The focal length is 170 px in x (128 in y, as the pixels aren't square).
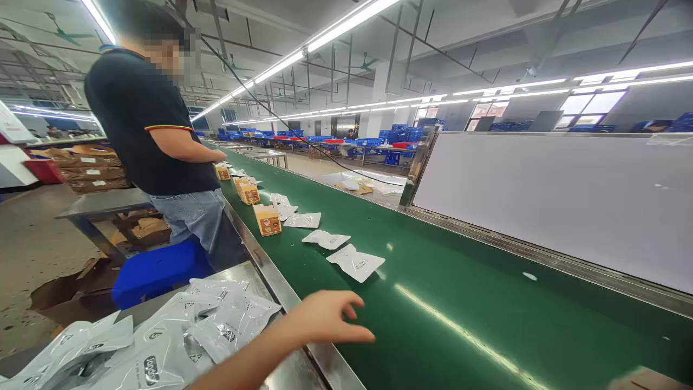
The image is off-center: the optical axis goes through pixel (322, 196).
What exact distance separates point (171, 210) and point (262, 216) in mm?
511

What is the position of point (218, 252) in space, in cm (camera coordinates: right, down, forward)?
(-56.0, 39.8, 92.5)

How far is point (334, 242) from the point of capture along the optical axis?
1.800 ft

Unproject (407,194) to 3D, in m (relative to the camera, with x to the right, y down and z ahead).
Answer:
(0.405, -0.022, 0.816)

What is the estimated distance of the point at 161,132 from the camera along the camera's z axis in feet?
1.780

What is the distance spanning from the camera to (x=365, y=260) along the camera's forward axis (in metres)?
0.473

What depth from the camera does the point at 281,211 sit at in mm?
786

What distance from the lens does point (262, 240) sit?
611mm

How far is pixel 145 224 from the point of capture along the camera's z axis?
1.776m

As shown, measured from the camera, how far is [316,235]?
59.1 centimetres

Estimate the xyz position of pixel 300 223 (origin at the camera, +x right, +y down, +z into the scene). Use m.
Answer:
(-0.087, 0.140, 0.686)

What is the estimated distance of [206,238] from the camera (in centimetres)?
89.0

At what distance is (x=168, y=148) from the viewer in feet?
1.905

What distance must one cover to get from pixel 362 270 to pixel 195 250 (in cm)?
94.6
